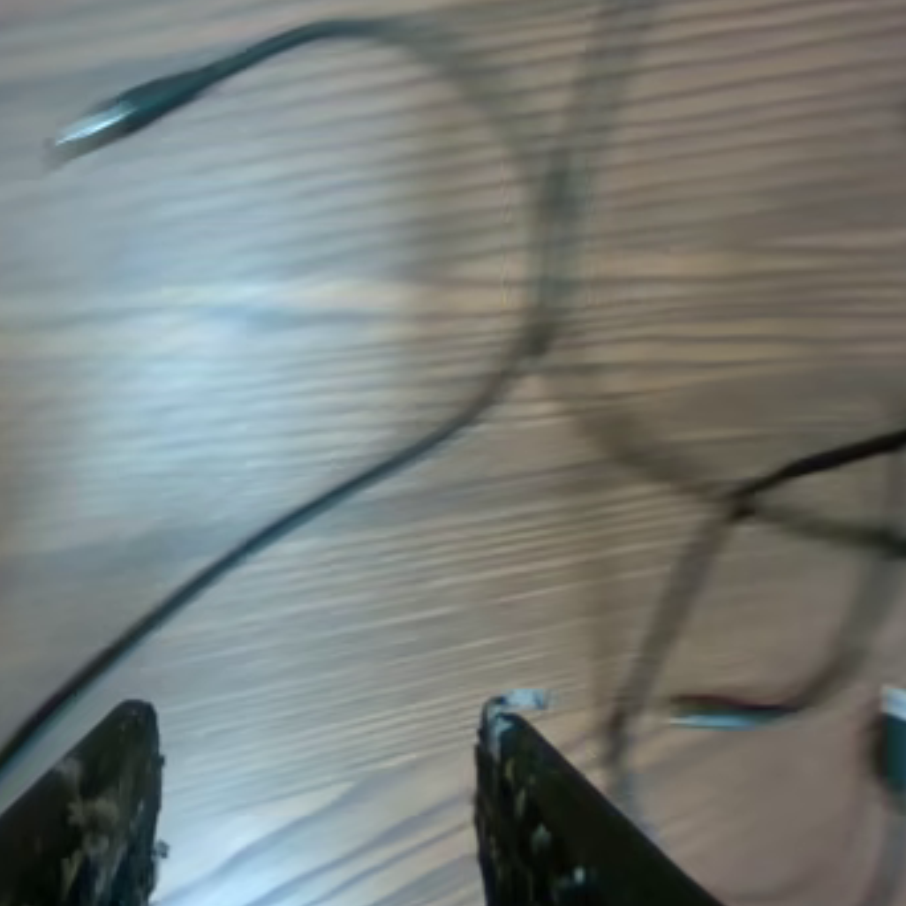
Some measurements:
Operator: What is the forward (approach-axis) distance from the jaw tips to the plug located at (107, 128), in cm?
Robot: 19.7
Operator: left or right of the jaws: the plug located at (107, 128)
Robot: left
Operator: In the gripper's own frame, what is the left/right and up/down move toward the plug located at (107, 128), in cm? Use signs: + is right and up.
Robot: -6.6, 4.5
